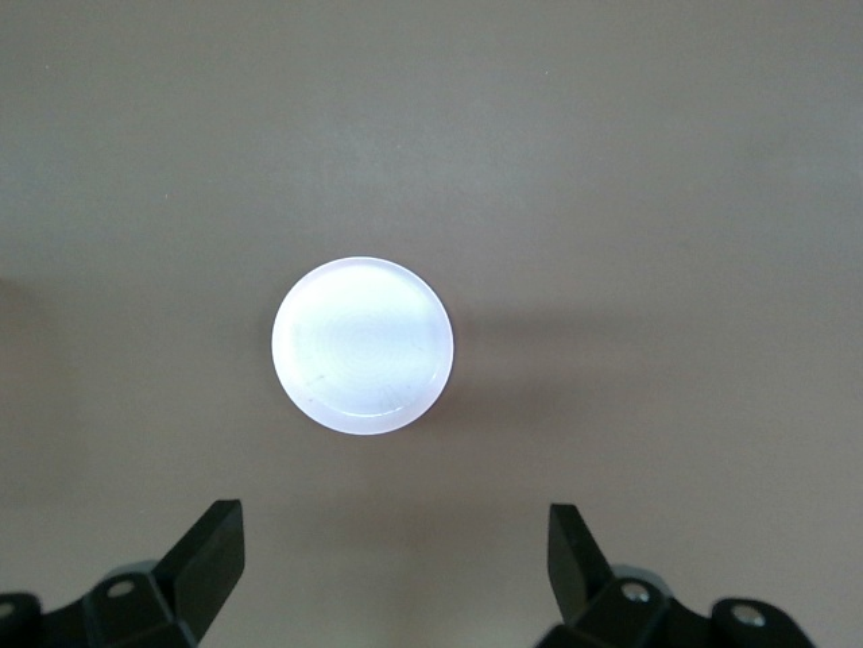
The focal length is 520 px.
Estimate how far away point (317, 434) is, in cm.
56.7
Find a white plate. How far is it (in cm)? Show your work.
Position in the image: (363, 347)
Edge pixels: (271, 346), (453, 346)
Apparent span = 453 - 271 = 182 px
Actual span ≈ 18.6 cm
Distance = focal length · actual span / apparent span = 520 · 18.6 / 182 = 53.1 cm
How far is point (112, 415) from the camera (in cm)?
56.5
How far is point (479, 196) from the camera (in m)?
0.527
